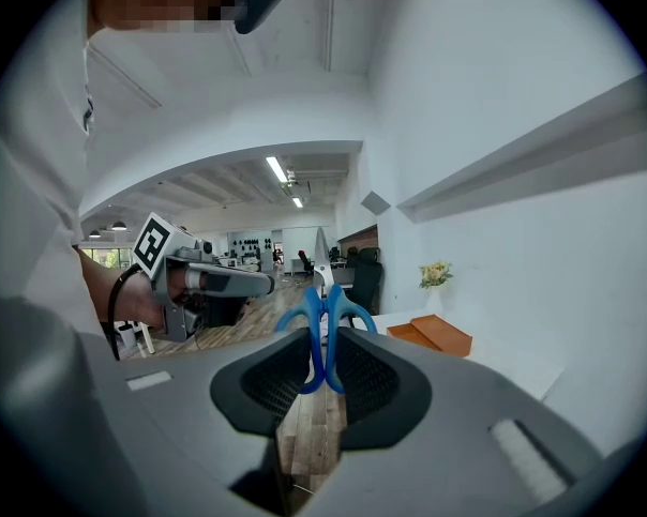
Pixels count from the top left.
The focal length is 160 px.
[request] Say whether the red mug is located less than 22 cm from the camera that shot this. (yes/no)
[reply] red mug not found
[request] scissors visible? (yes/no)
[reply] yes
